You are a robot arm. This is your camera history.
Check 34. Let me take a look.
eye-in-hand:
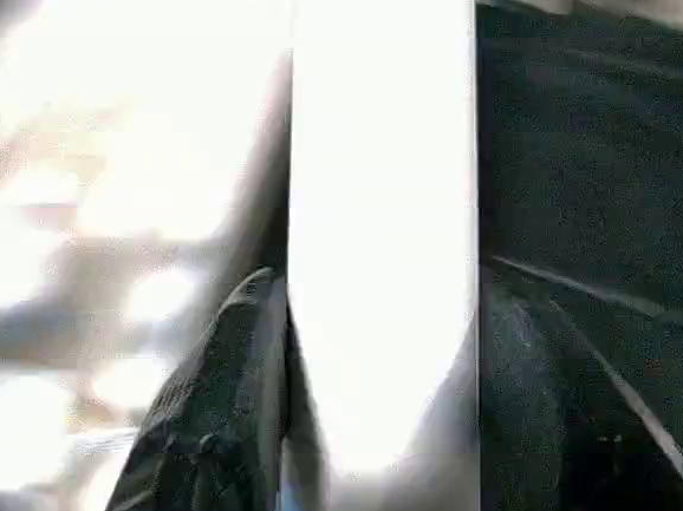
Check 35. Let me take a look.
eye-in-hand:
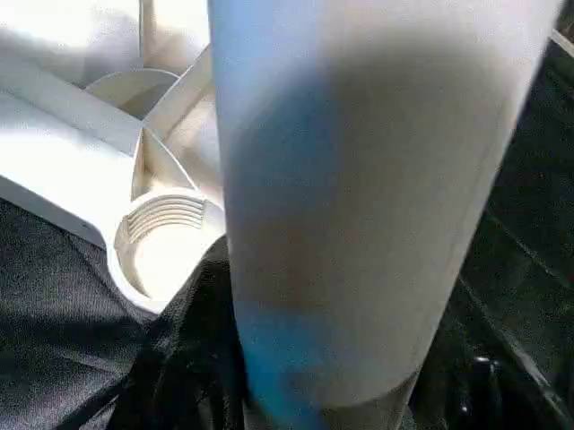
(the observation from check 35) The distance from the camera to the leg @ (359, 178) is 4.5 centimetres.
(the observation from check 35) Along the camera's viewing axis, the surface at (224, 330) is 6.4 centimetres out.
